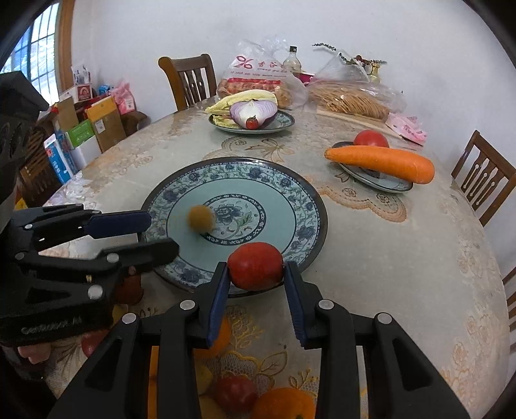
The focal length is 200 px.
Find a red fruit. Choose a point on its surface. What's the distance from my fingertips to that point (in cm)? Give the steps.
Where the fingertips would meet: pixel (260, 271), depth ≈ 12.9 cm
Red fruit: pixel (255, 265), depth ≈ 10.6 cm
Ahead = object depth − fingertip depth = 10.6 − 12.9 = -2.3 cm
Right of the fingertips ≈ -0.3 cm
Down from the fingertips ≈ -1.0 cm
Straight-line distance = √(ahead² + right² + down²) = √((-2.3)² + (-0.3)² + (-1.0)²) = 2.5 cm
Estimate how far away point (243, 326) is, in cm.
12.1
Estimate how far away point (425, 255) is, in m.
0.165
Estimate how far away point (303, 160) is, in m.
0.285
